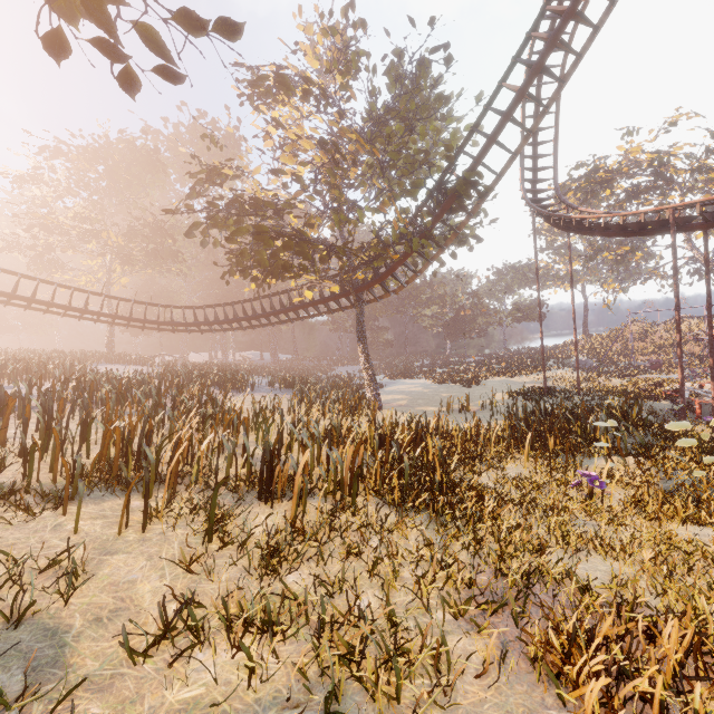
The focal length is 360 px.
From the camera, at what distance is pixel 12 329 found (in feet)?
170

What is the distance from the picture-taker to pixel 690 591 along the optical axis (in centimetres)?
453

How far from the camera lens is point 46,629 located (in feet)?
10.4

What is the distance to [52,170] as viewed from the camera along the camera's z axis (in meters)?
37.1

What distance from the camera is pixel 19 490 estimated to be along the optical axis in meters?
5.40

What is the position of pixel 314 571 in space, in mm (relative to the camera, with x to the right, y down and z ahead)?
(-535, 2674, 4445)

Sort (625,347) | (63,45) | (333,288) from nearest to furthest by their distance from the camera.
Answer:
(63,45) < (333,288) < (625,347)

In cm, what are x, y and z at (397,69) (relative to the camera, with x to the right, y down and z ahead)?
(199, -1401, 1741)

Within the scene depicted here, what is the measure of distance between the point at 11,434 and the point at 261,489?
23.2 feet

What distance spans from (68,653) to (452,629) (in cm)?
341

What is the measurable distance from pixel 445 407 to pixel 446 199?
1250 centimetres

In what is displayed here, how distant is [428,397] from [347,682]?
2413 cm

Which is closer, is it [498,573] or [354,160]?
[498,573]

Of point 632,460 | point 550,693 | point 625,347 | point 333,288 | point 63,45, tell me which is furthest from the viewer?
point 625,347

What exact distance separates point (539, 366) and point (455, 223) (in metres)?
25.8

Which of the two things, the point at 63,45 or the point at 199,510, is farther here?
the point at 199,510

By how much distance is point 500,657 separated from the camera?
9.68ft

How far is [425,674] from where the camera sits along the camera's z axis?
3.02 m

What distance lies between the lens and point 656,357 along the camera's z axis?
147ft

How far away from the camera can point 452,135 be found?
19.8 m

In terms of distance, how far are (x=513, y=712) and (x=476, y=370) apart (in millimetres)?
37663

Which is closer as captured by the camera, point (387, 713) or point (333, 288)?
point (387, 713)

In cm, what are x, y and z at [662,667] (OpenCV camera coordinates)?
(281, 286, 329)
